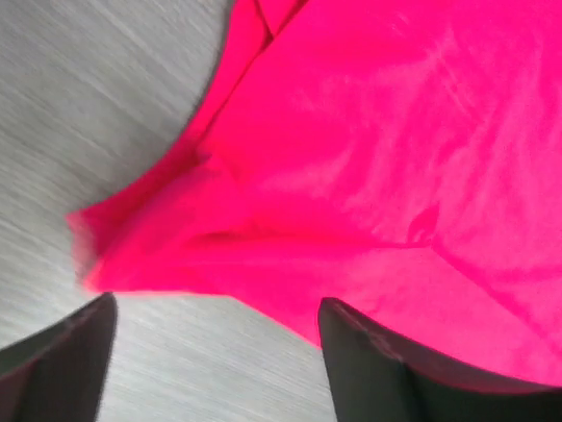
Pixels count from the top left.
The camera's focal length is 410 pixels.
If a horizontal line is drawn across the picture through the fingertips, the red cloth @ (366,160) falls above it.
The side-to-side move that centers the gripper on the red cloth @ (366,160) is 9.4 cm right.
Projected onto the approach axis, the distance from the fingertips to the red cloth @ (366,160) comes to 13.4 cm.
